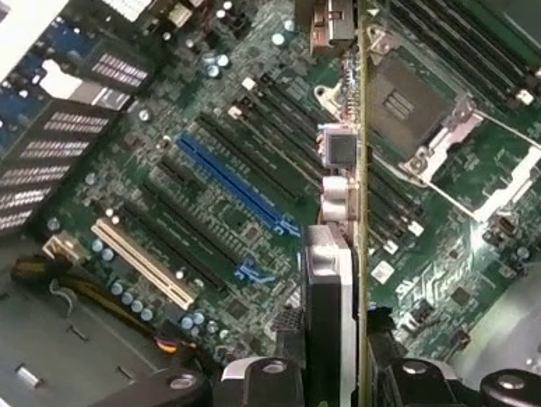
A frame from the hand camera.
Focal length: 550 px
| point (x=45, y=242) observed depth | 0.40 metres |
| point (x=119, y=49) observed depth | 0.30 metres |
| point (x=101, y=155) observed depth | 0.39 metres |
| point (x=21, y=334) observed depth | 0.31 metres |
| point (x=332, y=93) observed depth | 0.37 metres |
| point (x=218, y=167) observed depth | 0.38 metres |
